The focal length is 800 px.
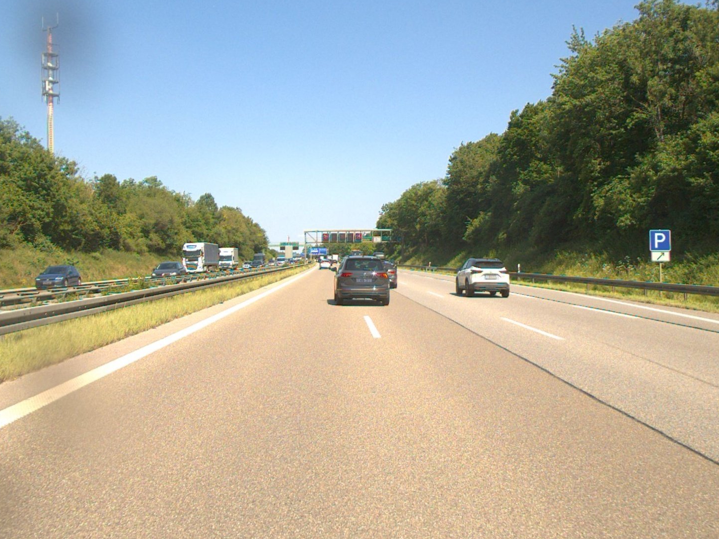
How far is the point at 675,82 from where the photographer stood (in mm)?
56724

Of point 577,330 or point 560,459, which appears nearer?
point 560,459

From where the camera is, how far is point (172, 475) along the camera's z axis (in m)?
5.64

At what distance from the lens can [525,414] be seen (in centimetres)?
809

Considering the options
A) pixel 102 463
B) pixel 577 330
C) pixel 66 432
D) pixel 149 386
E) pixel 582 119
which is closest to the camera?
pixel 102 463

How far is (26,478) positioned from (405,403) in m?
4.14

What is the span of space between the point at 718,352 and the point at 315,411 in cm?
885

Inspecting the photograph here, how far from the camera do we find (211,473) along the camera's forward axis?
5780mm

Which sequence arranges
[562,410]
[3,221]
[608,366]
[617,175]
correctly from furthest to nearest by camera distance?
[3,221] → [617,175] → [608,366] → [562,410]

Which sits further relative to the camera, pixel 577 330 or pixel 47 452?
pixel 577 330

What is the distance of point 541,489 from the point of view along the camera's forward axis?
5.49 m

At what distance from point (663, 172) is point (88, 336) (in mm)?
38213

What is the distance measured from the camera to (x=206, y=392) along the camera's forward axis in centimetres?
907

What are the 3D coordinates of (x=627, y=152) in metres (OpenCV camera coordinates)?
(19.77, -8.20, 59.22)

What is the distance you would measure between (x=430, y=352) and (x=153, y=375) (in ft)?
16.0

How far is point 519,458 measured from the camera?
6.24m

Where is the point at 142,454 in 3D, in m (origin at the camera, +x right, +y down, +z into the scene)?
(-1.69, 1.37, 6.23)

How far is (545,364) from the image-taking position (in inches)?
471

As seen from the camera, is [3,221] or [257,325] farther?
[3,221]

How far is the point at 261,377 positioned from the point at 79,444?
386 cm

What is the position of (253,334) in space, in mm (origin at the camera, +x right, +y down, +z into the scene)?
(-2114, 1246, 15997)

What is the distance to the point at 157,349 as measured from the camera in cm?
1319

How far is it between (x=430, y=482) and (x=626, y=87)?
59.6 metres
